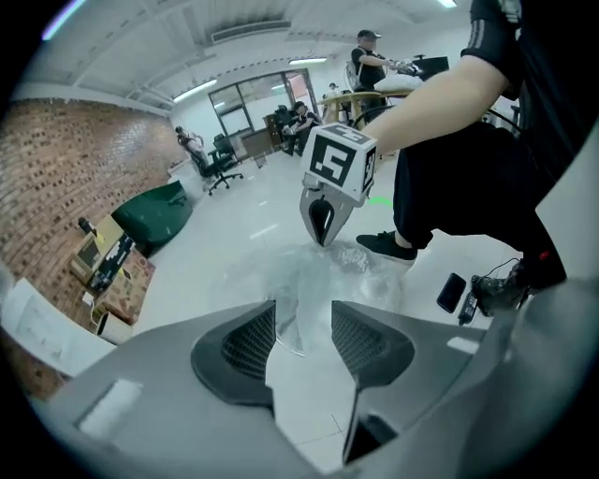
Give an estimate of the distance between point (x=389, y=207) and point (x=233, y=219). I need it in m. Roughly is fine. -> about 1.25 m
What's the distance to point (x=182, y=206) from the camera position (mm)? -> about 1578 mm
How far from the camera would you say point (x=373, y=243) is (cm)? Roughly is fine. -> about 59 cm
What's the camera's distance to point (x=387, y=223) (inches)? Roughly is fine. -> about 29 in
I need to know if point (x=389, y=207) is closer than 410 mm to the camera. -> no
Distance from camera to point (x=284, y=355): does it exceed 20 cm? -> yes
